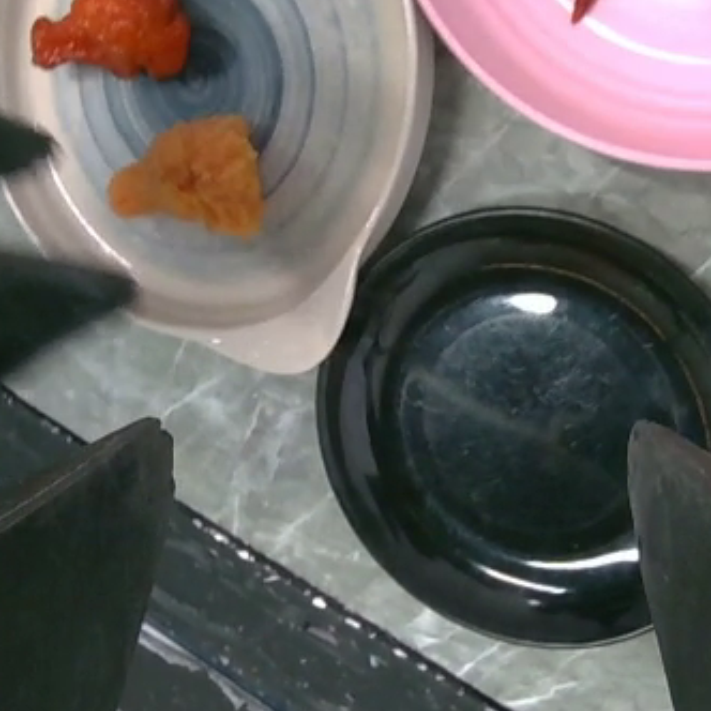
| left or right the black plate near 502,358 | right |
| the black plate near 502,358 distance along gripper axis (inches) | 3.7 |
